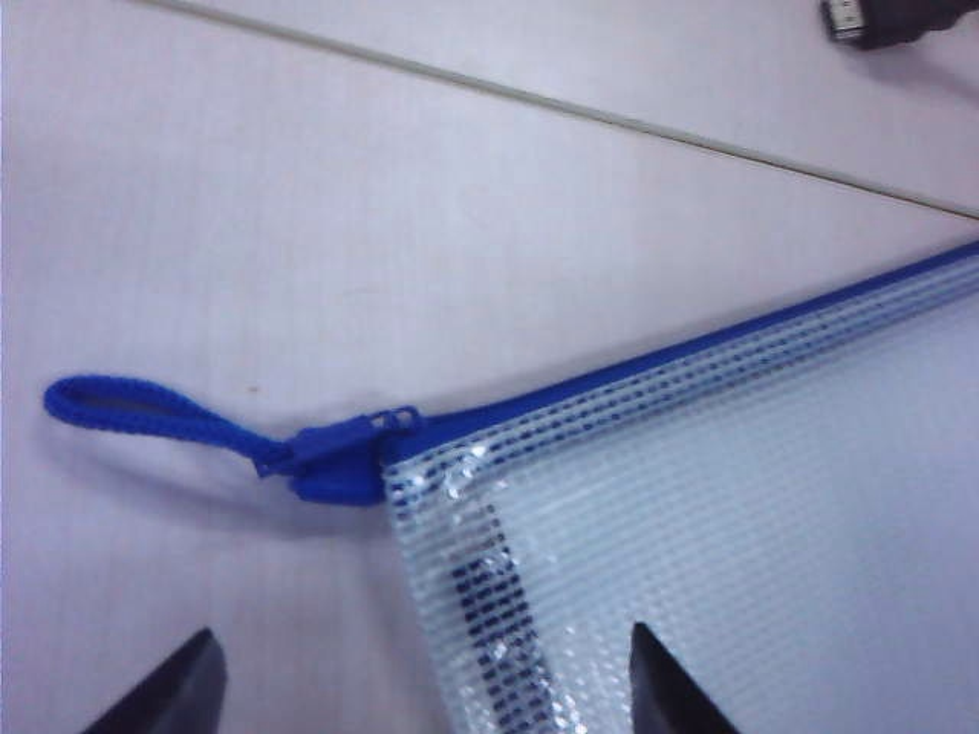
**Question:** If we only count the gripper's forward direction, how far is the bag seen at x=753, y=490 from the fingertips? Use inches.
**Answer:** 2.5 inches

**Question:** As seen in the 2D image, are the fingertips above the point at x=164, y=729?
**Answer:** yes

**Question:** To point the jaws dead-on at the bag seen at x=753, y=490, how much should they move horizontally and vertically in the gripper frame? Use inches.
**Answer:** right by 2.6 inches; down by 1.1 inches

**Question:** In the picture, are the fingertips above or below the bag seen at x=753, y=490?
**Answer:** below

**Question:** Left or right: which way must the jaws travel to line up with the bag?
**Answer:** right

